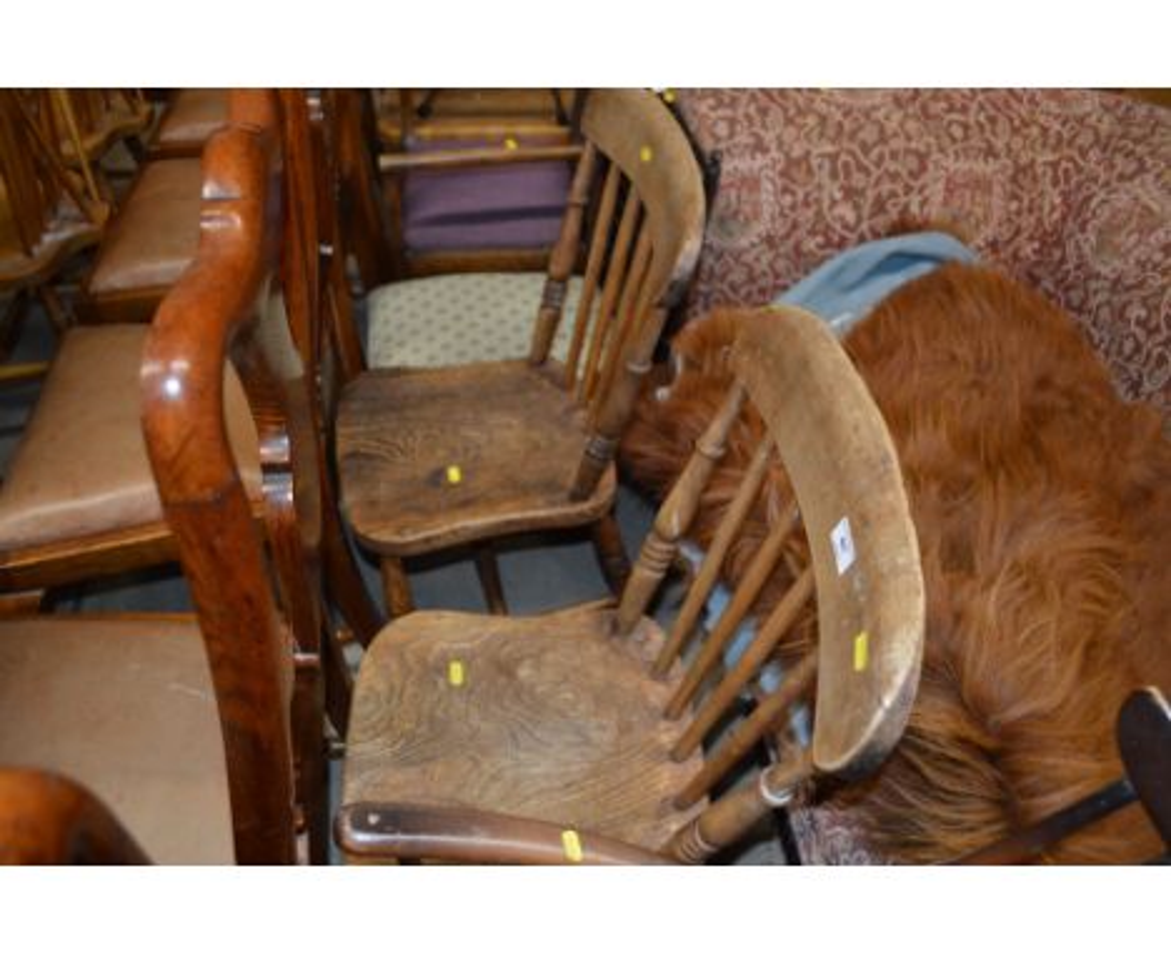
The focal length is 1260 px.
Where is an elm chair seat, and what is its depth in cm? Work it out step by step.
Location: (519, 722)
Edges: (354, 699), (699, 757)
Size in the image = √((699 - 354)² + (757 - 699)²) = 350 px
Actual size ≈ 32.8 cm
Distance = focal length × actual size / size in the image = 1260 × 32.8 / 350 = 118.1 cm
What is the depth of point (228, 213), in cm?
74.9
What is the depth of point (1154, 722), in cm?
76.4
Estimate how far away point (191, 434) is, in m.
0.686
